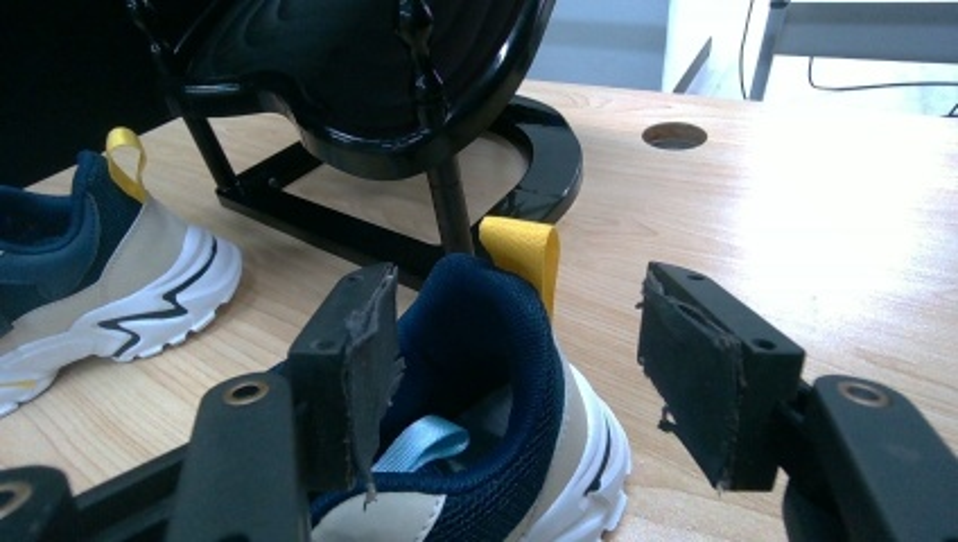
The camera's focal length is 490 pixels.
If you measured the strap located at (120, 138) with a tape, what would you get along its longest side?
0.032 m
